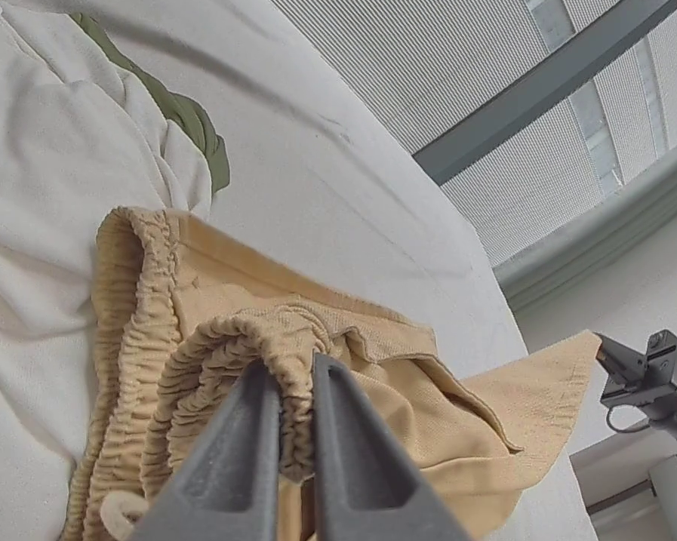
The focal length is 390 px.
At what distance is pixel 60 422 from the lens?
0.110 meters

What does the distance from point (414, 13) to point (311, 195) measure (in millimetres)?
955

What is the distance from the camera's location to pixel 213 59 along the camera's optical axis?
1.222ft

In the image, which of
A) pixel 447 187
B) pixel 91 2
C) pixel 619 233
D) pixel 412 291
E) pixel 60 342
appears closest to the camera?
pixel 60 342

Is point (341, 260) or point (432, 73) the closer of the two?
point (341, 260)

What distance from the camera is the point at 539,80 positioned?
4.098 ft

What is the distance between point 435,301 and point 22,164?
601 millimetres

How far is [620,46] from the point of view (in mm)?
1087

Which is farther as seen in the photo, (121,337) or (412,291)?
(412,291)

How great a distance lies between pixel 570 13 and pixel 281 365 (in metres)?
1.609

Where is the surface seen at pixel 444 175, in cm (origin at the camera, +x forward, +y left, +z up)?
(143.9, -40.8, 34.3)

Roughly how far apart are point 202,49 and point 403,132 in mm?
1125

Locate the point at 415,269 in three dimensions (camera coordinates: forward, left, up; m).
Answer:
(0.643, -0.124, -0.001)

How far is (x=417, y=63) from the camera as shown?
1.173m

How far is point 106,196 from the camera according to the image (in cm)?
14.8

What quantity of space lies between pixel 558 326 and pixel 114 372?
2233 millimetres

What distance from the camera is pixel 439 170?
1.429 metres

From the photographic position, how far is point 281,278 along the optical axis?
0.835ft

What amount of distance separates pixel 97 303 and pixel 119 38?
0.878ft

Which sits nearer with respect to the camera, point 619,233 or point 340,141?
point 340,141

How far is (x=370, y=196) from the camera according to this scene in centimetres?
63.2

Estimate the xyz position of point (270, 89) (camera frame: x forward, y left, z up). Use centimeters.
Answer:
(47.6, 8.9, 23.9)

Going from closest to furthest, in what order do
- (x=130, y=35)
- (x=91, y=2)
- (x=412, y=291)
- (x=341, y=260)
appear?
(x=91, y=2) < (x=130, y=35) < (x=341, y=260) < (x=412, y=291)
